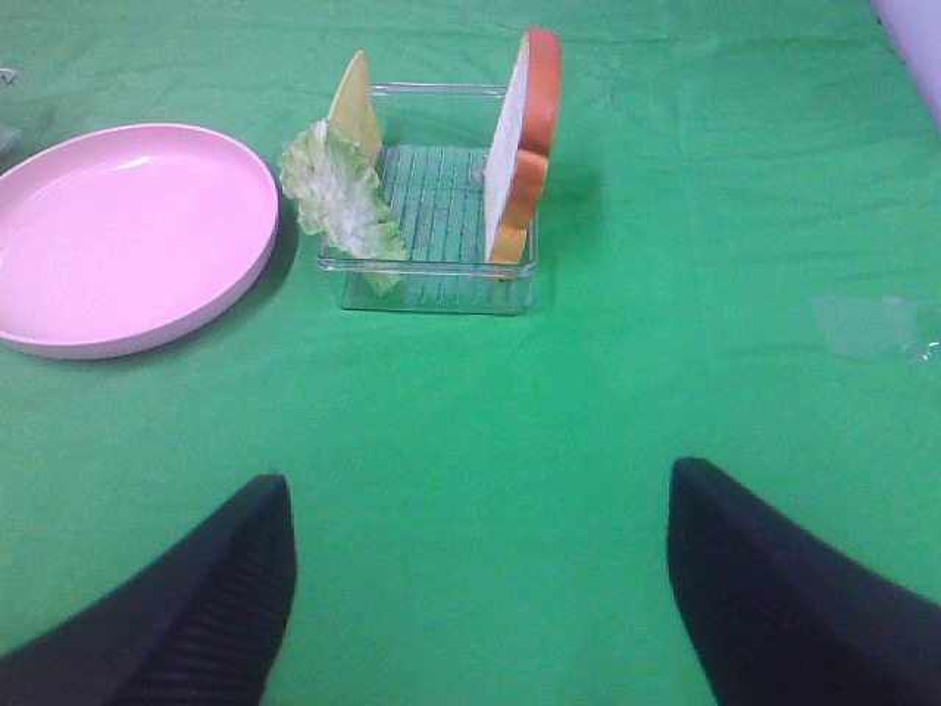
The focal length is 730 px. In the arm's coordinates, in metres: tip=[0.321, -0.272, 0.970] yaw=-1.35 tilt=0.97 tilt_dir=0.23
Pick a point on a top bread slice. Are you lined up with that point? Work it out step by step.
Top bread slice: at (518, 158)
Spot straight below the gripper: below the image
Offset right in the image ≈ 0.032 m
Offset up in the image ≈ 0.270 m
Image right, in the arm's axes = (cos(yaw), sin(yaw)) = (cos(-1.35), sin(-1.35)) = (0.219, -0.976)
Image up, in the arm's axes = (-sin(yaw), cos(yaw)) = (0.976, 0.219)
Move = offset right * image right + offset up * image up = 0.032 * (0.219, -0.976) + 0.270 * (0.976, 0.219) = (0.271, 0.028) m
Target = tip + move = (0.321, -0.272) + (0.271, 0.028) = (0.592, -0.244) m
Distance to move = sqrt(0.271^2 + 0.028^2) = 0.272 m
Lined up (within 0.02 m)? 0.272 >= 0.02, so no
